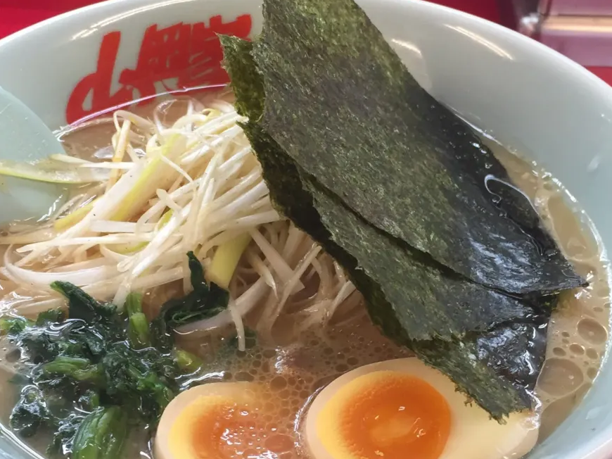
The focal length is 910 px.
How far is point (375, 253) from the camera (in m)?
0.217
